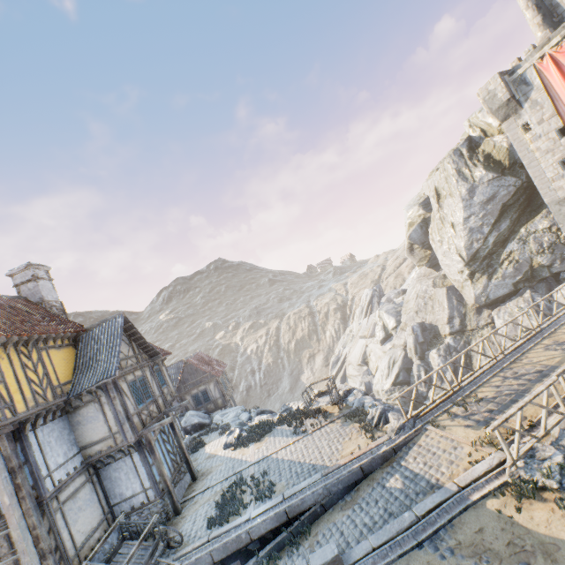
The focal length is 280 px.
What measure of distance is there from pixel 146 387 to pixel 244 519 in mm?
8506

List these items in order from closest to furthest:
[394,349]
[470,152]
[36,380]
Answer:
1. [36,380]
2. [470,152]
3. [394,349]

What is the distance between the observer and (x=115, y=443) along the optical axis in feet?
41.5

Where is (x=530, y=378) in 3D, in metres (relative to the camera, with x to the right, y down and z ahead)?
(9.59, 3.71, 10.95)

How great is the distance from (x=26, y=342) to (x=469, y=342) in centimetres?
3299

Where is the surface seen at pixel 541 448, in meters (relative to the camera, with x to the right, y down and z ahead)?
(6.90, 4.41, 7.52)

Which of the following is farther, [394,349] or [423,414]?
[394,349]

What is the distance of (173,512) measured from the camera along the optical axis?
13336 mm

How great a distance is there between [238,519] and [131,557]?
3.56m

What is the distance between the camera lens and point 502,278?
2423 cm

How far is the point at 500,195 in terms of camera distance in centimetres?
2291

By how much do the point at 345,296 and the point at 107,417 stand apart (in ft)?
202

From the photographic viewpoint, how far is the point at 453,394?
12.2 meters

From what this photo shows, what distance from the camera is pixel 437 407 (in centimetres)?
1170

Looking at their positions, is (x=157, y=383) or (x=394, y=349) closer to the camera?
(x=157, y=383)

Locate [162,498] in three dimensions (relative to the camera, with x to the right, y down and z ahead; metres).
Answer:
(-5.56, 10.03, 13.13)

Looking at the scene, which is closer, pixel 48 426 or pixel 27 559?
pixel 27 559

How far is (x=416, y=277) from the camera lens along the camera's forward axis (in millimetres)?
38750

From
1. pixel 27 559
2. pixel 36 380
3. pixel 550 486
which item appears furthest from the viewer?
pixel 36 380

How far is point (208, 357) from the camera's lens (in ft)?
114

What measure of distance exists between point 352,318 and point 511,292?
33.2 meters

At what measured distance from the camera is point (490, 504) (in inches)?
277

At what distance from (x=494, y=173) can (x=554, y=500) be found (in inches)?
953
